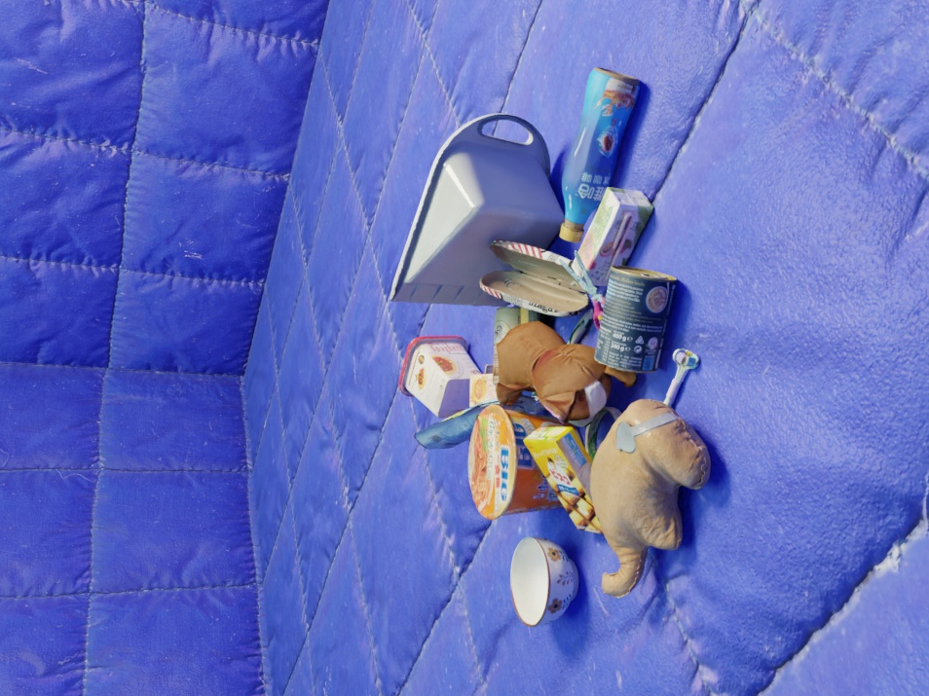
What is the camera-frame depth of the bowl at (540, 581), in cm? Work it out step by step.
Edge pixels: (534, 537), (534, 626)
Real size parallel to the image plane ≈ 11.7 cm
Apparent size = 626 - 537 = 89 px
Focal length ≈ 890 px
Depth = focal length * real size / apparent size = 890 * 11.7 / 89 = 117.0 cm
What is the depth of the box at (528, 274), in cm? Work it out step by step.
Edge pixels: (485, 274), (590, 306)
Real size parallel to the image plane ≈ 14.7 cm
Apparent size = sqrt((590 - 485)^2 + (306 - 274)^2) = 110 px
Depth = focal length * real size / apparent size = 890 * 14.7 / 110 = 118.9 cm
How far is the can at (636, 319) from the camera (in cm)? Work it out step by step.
Edge pixels: (644, 269), (623, 370)
Real size parallel to the image plane ≈ 11.8 cm
Apparent size = sqrt((644 - 623)^2 + (370 - 269)^2) = 103 px
Depth = focal length * real size / apparent size = 890 * 11.8 / 103 = 102.0 cm
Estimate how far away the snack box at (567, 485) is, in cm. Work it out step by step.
Edge pixels: (540, 426), (601, 532)
Real size parallel to the image plane ≈ 14.7 cm
Apparent size = sqrt((601 - 540)^2 + (532 - 426)^2) = 122 px
Depth = focal length * real size / apparent size = 890 * 14.7 / 122 = 107.2 cm
